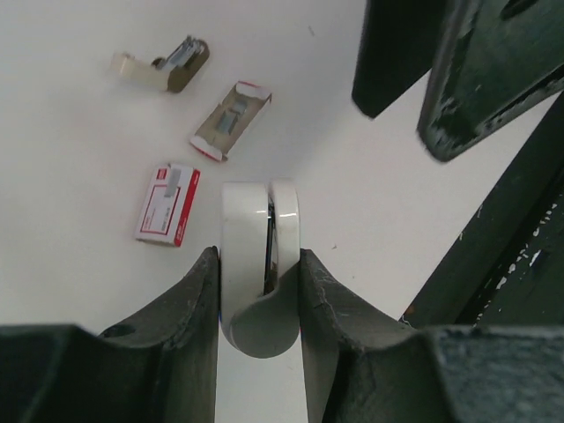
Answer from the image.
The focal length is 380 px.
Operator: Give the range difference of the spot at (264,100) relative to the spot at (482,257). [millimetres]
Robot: 55mm
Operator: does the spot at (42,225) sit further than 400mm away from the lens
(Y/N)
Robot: N
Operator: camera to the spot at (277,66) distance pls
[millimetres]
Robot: 364mm
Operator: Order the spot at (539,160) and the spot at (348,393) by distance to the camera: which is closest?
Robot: the spot at (348,393)
